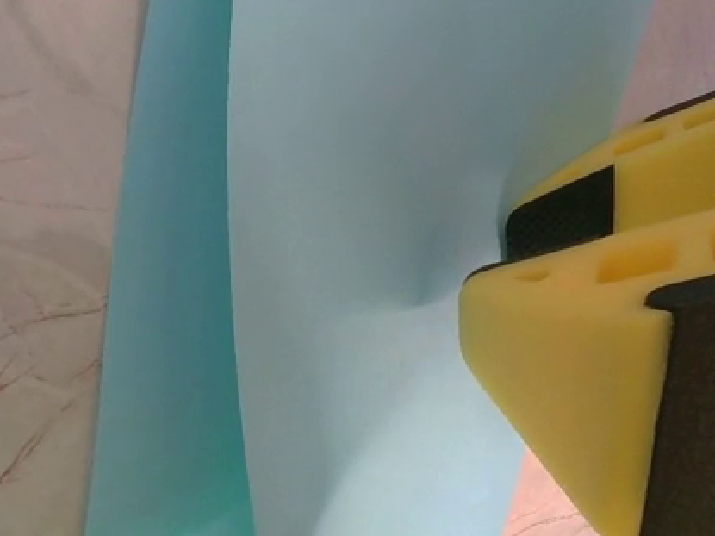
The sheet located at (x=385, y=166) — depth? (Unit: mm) roughly 102 mm
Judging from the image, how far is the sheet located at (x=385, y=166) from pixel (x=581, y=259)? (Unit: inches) roughly 1.2 in
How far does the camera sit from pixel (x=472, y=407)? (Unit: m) roughly 0.131 m
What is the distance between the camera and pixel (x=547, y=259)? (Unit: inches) roughly 3.7 in
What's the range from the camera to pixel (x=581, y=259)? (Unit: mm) roughly 90 mm
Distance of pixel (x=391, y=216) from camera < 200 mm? yep
